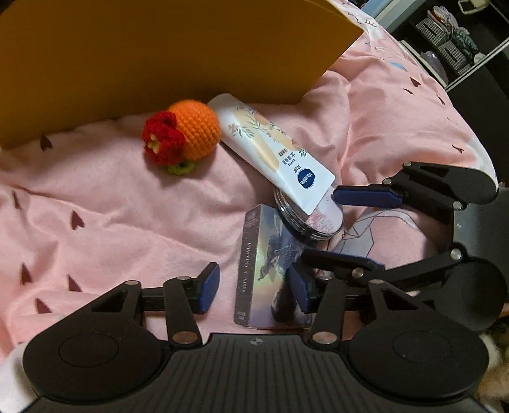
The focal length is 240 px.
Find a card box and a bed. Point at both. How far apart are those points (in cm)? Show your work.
Card box: pixel (263, 269), depth ≈ 15.3 cm
Bed: pixel (104, 203), depth ≈ 13.3 cm
Gap in the image plane ≈ 11.3 cm
Depth gap = 15.3 - 13.3 = 2.0 cm
Straight-line distance = sqrt(gap in the image plane^2 + depth gap^2) = sqrt(11.3^2 + 2.0^2) = 11.5 cm
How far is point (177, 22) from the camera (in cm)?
9.7
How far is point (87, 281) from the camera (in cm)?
11.7
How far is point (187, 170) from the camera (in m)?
0.156
